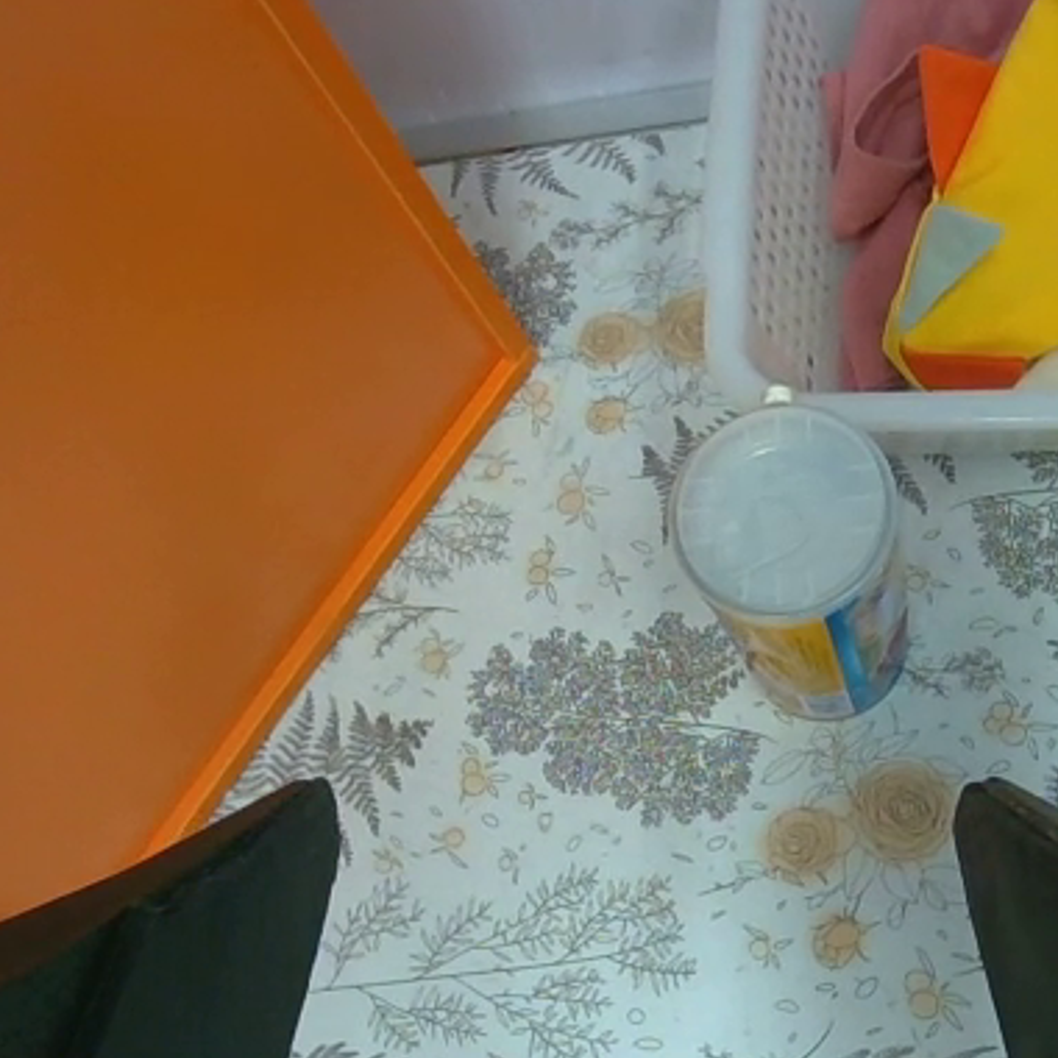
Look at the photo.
Seen through the front of a slide of this image, which side holds the translucent white lid, right or left? Format: JSON
Answer:
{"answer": "right"}
After a quarter turn to the left, which edge would the translucent white lid be closer to, the top or bottom? Format: JSON
Answer:
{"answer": "top"}
